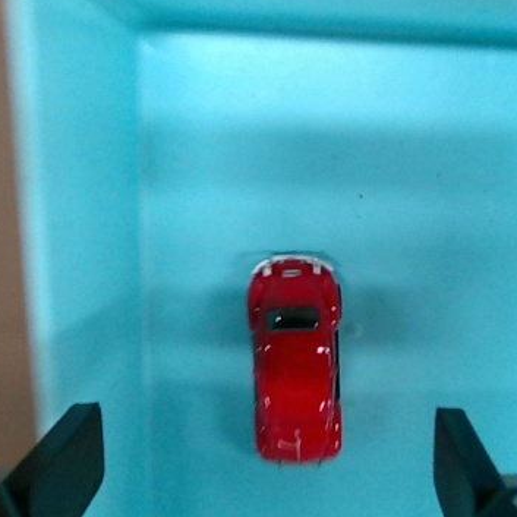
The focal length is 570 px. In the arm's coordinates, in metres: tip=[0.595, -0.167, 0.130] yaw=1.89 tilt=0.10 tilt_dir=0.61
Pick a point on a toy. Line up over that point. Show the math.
Toy: pixel (295, 359)
Going straight down, the gripper lands at: (279, 306)
Offset right in the image ≈ 0.007 m
Offset up in the image ≈ -0.023 m
Image right, in the arm's axes = (cos(yaw), sin(yaw)) = (cos(1.89), sin(1.89)) = (-0.314, 0.949)
Image up, in the arm's axes = (-sin(yaw), cos(yaw)) = (-0.949, -0.314)
Move = offset right × image right + offset up × image up = 0.007 × (-0.314, 0.949) + (-0.023) × (-0.949, -0.314) = (0.020, 0.014) m
Target = tip + move = (0.595, -0.167) + (0.020, 0.014) = (0.615, -0.153) m
Length of the move = √(0.020² + 0.014²) = 0.024 m
Lined up before moving (within 0.02 m)? 0.024 ≥ 0.02, so no
